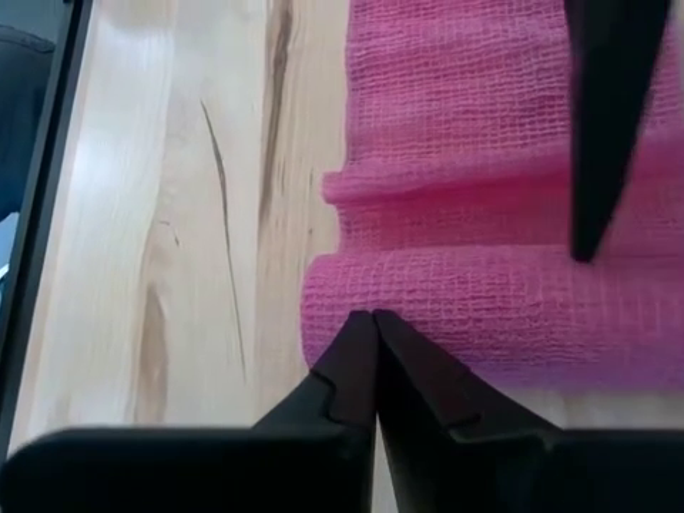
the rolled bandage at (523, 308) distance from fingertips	33 mm.
